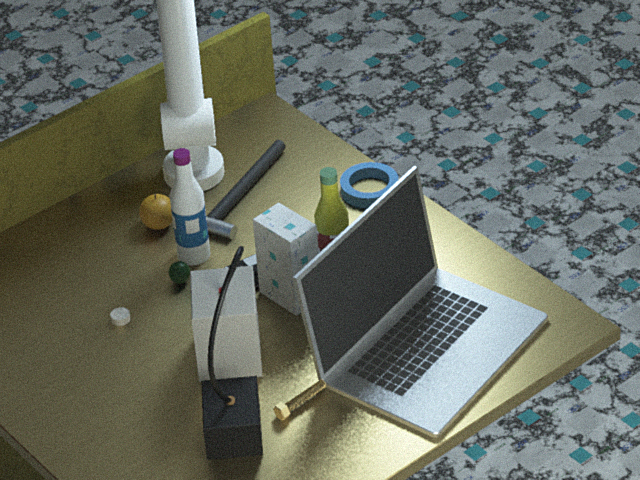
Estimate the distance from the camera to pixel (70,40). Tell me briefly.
5.78 meters.
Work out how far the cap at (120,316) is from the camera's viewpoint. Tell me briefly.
3.73 meters, roughly.
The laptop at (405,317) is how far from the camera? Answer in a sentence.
The laptop at (405,317) sits about 3.68 meters away.
